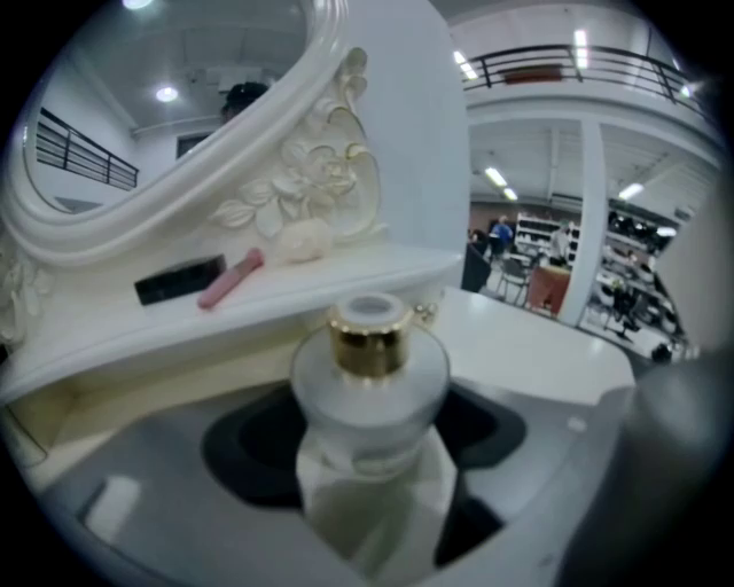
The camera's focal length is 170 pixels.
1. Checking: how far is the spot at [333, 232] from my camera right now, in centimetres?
20.8 centimeters
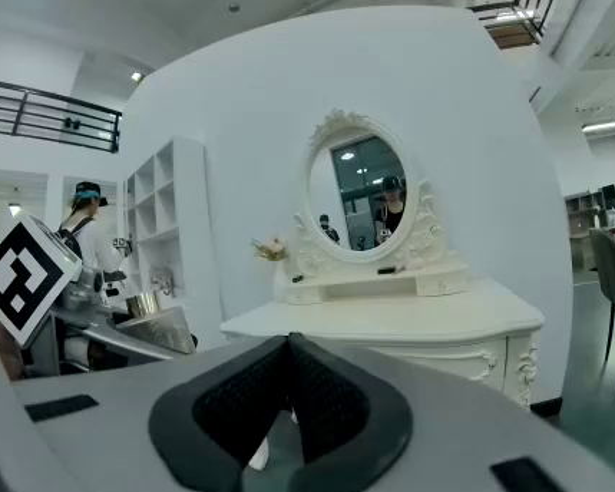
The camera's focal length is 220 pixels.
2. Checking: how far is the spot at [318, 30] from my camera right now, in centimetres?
95.8 centimeters
